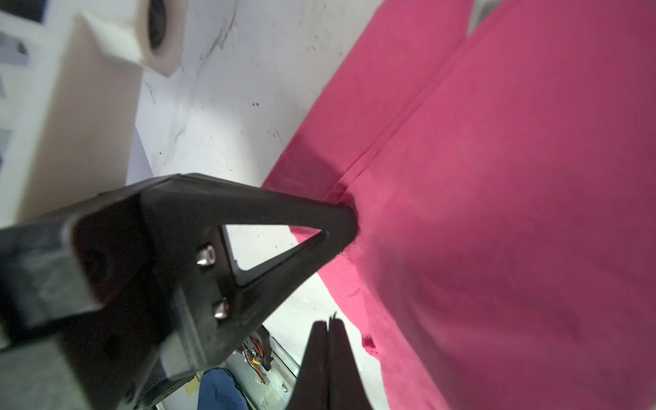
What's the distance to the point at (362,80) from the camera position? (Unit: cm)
8.5 centimetres
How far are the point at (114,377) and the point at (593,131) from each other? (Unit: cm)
13.0 centimetres
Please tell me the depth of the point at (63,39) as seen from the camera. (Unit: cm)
6.1 centimetres
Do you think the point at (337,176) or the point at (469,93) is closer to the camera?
the point at (469,93)
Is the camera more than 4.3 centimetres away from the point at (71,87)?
yes
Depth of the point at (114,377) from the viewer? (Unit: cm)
6.5 centimetres
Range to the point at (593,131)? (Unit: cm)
5.1 centimetres
